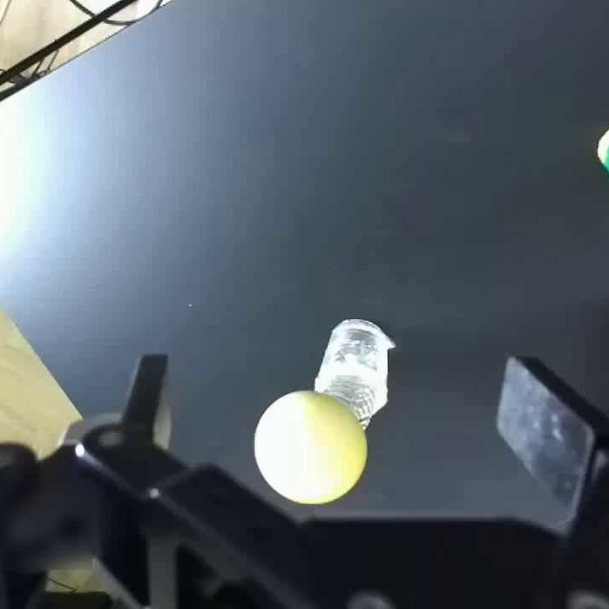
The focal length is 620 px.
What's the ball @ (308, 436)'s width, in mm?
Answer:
70mm
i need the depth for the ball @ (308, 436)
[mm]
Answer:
380mm
